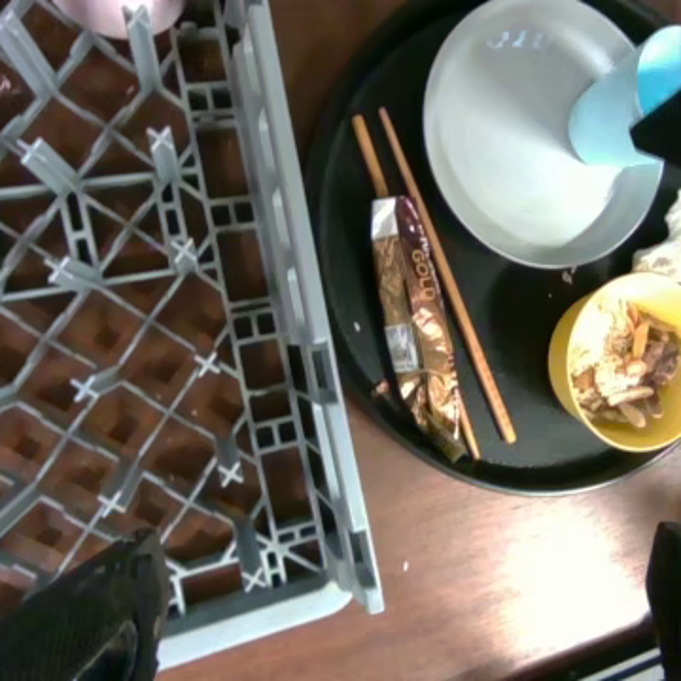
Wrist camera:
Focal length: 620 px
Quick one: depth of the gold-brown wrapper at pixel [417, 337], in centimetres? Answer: It's about 38.7 cm away.
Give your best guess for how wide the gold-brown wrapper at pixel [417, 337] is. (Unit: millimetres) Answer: Looks like 38 mm.
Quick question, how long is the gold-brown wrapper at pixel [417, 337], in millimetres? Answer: Roughly 163 mm.
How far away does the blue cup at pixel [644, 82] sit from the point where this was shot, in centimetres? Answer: 35.3 cm or so.
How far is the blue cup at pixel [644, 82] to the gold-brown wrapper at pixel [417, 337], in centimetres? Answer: approx 20.0 cm
